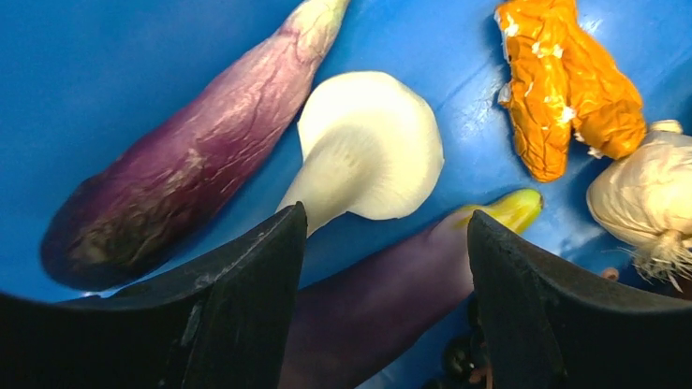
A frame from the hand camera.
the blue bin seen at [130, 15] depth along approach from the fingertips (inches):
1
